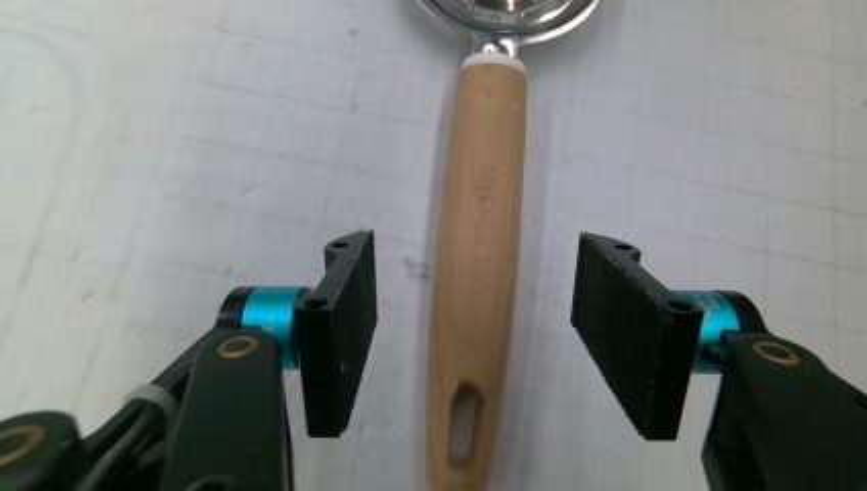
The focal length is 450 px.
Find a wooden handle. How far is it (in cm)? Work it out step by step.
Position in the image: (475, 269)
Endpoints: (432, 270), (515, 277)
Span in the image = sqrt((515 - 432)^2 + (277 - 270)^2) = 83 px
Actual span ≈ 2.3 cm
Distance = focal length * actual span / span in the image = 450 * 2.3 / 83 = 12.5 cm
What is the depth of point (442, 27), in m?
0.15
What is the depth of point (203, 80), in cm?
14.3
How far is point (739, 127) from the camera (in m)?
0.15
